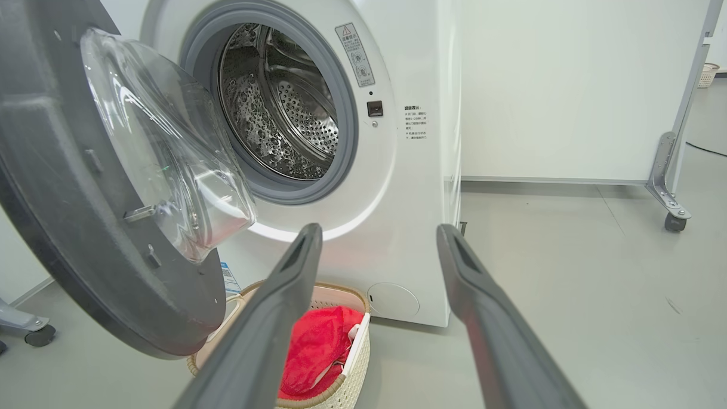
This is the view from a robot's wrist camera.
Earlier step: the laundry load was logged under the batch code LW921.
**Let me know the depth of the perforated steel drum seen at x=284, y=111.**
Approximately 84.5 centimetres

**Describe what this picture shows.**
A gripper is in front of an open front-loading washing machine, with a woven basket holding a red cloth item on the floor below the door.

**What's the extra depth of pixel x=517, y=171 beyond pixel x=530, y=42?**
Approximately 19.6 centimetres

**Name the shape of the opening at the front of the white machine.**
Round, like a circle

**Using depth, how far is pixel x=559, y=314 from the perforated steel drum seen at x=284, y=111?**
Approximately 84.8 centimetres

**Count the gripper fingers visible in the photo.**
There are two gripper fingers.

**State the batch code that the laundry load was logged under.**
The laundry load was logged under batch code LW921.

